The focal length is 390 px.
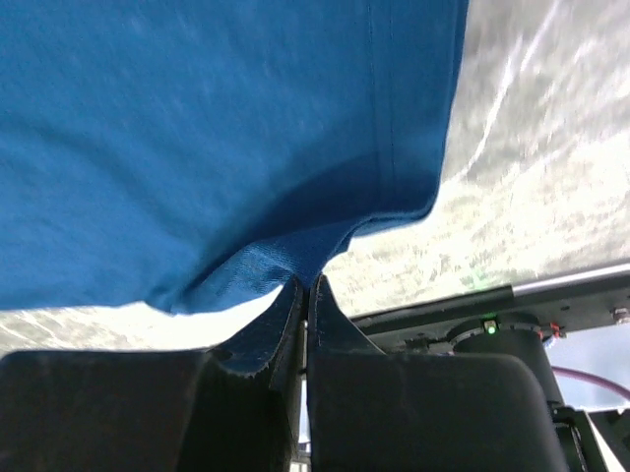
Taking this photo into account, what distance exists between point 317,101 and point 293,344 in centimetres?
8.7

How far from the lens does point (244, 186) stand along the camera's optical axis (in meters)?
0.168

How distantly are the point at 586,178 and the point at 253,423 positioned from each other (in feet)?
0.604

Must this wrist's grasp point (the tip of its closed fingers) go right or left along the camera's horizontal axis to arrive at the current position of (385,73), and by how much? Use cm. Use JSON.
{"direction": "right", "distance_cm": 2.6}

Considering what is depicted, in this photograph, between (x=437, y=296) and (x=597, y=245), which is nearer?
(x=597, y=245)

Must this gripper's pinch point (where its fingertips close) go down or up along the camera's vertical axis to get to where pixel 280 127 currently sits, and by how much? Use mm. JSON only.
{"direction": "up", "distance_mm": 58}

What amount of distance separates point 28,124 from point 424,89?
0.143 m

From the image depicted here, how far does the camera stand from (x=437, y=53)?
0.402 ft

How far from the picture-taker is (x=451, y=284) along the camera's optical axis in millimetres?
255

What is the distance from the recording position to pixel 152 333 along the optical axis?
0.307 m

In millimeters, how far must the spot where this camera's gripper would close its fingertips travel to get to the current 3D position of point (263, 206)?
47

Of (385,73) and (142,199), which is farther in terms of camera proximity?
(142,199)

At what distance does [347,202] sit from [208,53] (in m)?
0.083

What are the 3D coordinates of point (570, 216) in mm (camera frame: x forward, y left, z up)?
(199, -128, 9)

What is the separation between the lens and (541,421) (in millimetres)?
31

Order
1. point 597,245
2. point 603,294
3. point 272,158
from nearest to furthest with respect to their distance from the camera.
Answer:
1. point 272,158
2. point 597,245
3. point 603,294

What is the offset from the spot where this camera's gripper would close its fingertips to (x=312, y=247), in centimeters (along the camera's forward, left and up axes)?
(0.9, -0.1, 1.3)

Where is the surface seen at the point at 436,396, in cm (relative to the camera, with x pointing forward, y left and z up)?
(3.1, -0.9, -1.3)

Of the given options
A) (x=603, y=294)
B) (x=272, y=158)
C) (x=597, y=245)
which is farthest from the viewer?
(x=603, y=294)

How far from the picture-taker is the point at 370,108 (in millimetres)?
139

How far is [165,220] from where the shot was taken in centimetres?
18.6

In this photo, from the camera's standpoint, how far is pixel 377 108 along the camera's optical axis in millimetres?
139

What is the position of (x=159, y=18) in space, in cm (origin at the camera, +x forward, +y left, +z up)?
(11.1, 4.7, 6.2)

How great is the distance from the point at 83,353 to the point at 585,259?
27.0 cm

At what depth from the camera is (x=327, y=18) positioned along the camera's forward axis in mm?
113

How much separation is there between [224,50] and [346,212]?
3.37 inches

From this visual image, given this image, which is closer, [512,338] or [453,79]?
[453,79]
